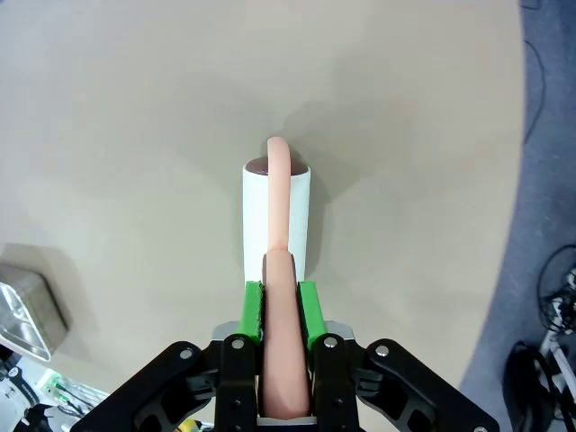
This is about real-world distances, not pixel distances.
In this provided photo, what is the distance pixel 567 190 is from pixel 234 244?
4.882 feet

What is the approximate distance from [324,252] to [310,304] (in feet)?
0.389

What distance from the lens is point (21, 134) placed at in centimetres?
27.2

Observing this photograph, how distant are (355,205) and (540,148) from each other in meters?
1.277

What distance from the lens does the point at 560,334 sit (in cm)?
127.2

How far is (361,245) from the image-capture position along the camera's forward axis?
0.249 m

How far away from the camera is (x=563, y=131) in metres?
0.969

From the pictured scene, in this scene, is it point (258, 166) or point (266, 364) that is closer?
point (266, 364)

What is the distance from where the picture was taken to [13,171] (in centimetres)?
29.3

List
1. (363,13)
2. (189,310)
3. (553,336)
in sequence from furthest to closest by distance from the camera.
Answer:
(553,336) > (189,310) > (363,13)

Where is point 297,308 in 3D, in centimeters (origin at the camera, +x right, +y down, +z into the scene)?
(0.4, 4.0, 14.7)

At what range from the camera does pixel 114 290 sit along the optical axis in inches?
12.64

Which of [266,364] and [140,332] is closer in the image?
[266,364]

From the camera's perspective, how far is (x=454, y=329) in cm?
26.4

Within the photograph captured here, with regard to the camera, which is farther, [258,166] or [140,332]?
[140,332]

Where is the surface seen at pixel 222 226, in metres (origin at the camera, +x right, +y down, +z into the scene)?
(-0.054, 0.005, 0.265)

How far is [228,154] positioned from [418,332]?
0.226m

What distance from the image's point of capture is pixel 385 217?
23.7cm

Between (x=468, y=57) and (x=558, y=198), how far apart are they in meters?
1.376

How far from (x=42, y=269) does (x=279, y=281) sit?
0.368 meters

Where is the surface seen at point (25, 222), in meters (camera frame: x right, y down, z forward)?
(-0.333, 0.003, 0.318)

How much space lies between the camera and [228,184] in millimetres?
250

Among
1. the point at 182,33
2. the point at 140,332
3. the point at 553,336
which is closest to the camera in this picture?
the point at 182,33
